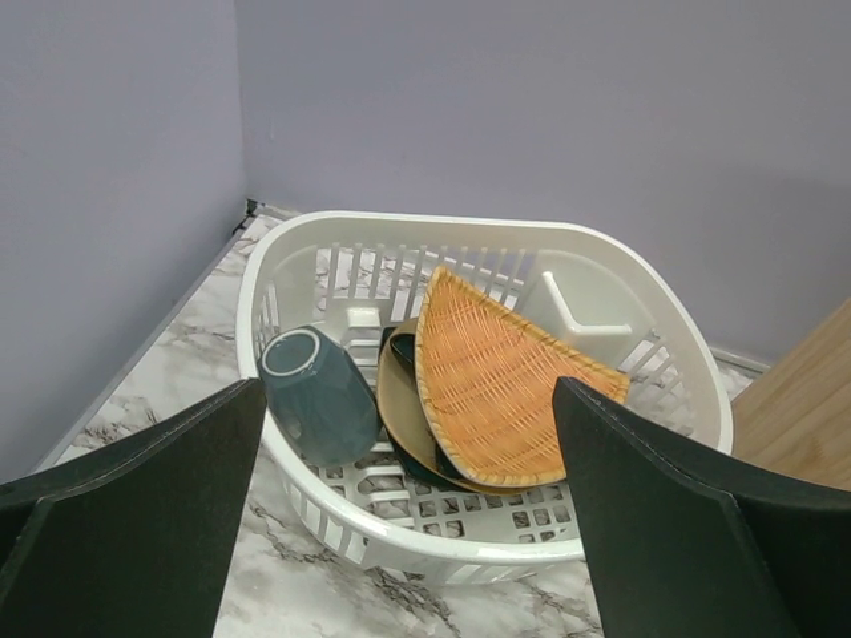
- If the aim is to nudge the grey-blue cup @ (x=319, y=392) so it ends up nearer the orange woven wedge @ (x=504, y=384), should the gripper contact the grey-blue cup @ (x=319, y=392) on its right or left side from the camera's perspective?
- left
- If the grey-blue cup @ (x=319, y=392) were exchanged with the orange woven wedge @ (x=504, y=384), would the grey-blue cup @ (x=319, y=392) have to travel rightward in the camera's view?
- yes
